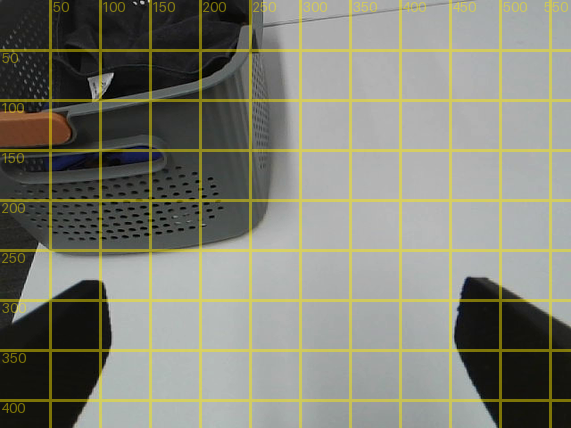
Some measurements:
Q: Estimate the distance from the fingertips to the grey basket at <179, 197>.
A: ~266 mm
